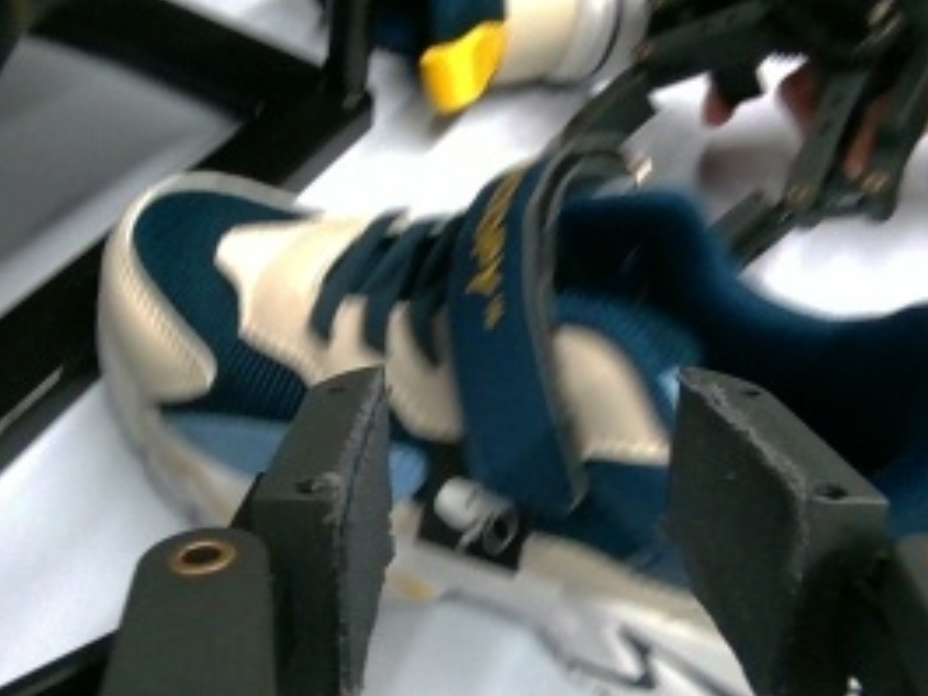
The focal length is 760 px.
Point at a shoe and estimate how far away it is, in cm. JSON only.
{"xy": [530, 306], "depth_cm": 13.8}
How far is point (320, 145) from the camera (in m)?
0.28
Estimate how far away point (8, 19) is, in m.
0.14
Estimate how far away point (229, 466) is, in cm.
17.3
